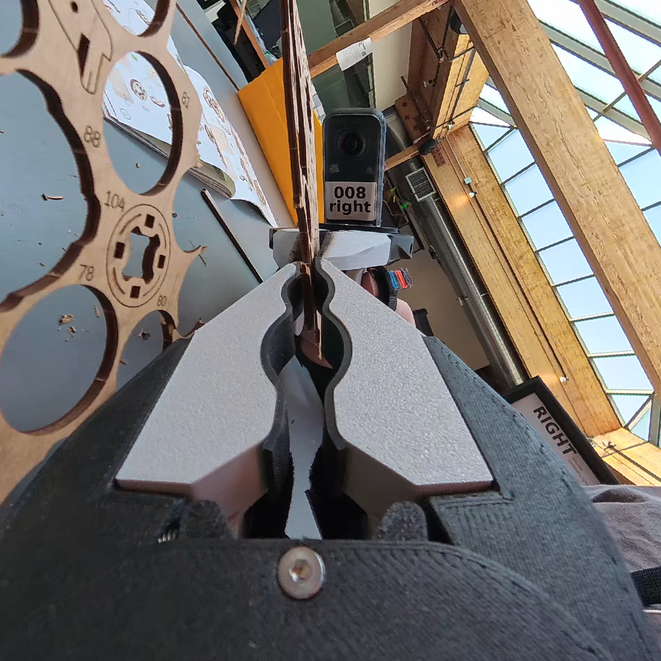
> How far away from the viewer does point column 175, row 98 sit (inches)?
approximately 3.4 in
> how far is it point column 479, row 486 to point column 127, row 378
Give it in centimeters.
approximately 11.5 cm
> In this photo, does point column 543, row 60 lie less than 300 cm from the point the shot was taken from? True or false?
false
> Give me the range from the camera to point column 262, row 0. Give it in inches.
approximately 179.2 in
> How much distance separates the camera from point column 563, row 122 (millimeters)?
approximately 4036 mm
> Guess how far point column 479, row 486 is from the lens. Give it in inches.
approximately 2.7 in
